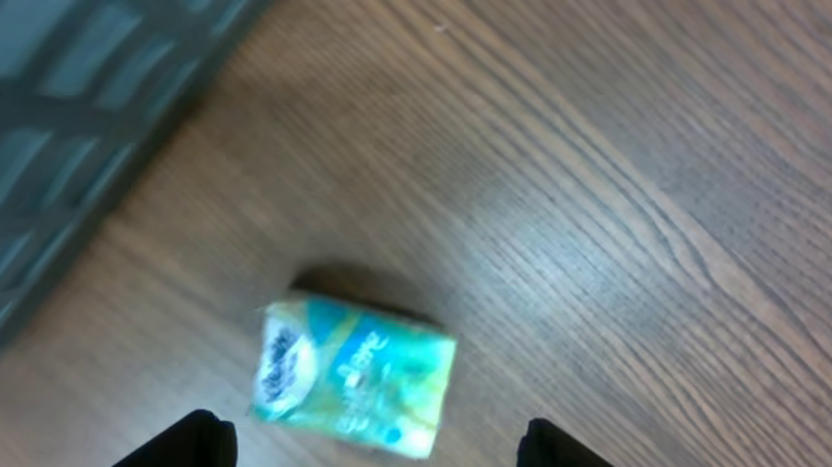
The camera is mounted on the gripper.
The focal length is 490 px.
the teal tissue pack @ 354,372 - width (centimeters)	7.3
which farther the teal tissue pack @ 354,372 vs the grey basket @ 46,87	teal tissue pack
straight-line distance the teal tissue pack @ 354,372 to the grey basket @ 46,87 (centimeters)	13.2
